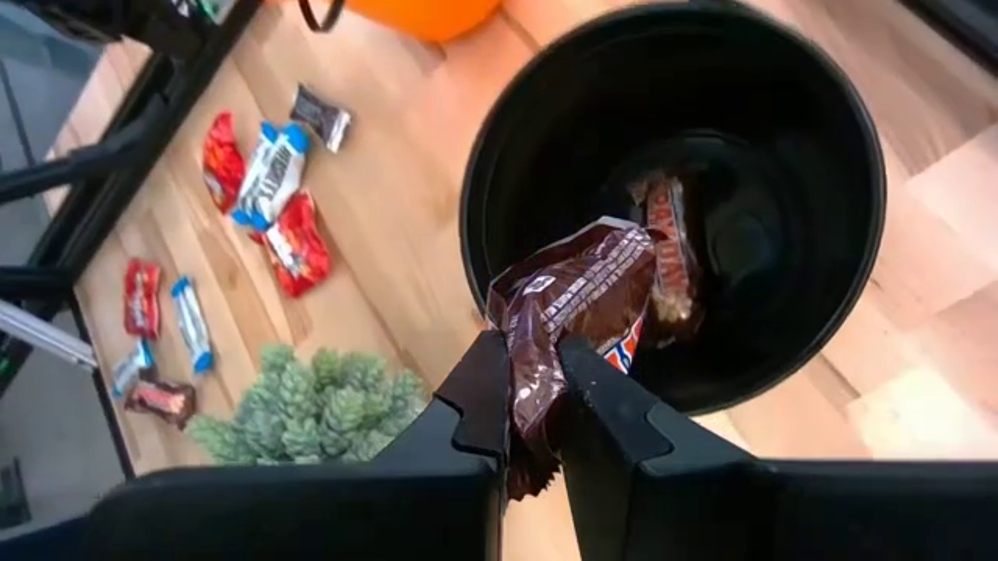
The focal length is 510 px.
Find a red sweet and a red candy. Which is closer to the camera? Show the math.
Red sweet: pixel (297, 246), depth ≈ 40.7 cm
Red candy: pixel (223, 158), depth ≈ 45.2 cm
Comparison: 40.7 < 45.2
Answer: red sweet
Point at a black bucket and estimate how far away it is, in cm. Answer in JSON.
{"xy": [683, 86], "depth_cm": 21.9}
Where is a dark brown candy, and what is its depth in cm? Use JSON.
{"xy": [164, 398], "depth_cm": 48.1}
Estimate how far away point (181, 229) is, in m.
0.51
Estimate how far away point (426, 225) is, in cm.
36.5
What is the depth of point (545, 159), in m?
0.24
